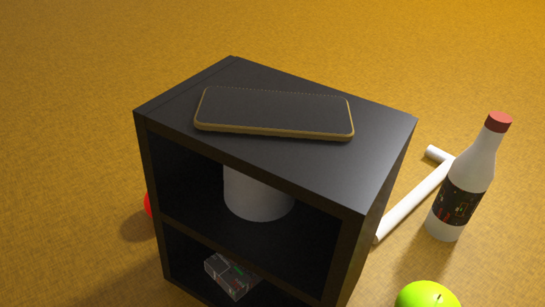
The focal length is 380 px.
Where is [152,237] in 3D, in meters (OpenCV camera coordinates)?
(-0.190, 0.133, 0.604)

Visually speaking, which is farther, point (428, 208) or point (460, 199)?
point (428, 208)

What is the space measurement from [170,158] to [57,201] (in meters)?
0.342

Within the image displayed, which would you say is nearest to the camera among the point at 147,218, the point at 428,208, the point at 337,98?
the point at 337,98

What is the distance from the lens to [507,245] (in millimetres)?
642

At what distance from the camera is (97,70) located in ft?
3.320

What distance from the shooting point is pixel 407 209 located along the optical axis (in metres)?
0.662

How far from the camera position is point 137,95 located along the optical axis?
3.047 ft

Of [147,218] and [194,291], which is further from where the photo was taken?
[147,218]

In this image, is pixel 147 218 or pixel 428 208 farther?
pixel 428 208

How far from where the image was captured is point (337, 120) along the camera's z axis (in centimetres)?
36.8

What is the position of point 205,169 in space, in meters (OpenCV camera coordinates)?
(-0.089, 0.021, 0.505)

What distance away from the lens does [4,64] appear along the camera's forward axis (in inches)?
39.48

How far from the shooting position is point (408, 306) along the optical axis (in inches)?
18.60

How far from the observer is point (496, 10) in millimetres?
1700

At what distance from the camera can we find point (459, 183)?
0.570 metres

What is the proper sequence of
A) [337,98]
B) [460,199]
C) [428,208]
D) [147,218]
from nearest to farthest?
1. [337,98]
2. [460,199]
3. [147,218]
4. [428,208]

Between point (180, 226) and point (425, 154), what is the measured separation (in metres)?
0.573

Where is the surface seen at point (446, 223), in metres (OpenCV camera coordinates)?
(0.282, 0.113, 0.616)

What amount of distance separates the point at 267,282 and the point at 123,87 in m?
0.656

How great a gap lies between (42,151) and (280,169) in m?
0.626

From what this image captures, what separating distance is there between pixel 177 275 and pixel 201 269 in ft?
0.113

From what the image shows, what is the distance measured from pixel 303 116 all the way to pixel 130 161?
0.484 meters
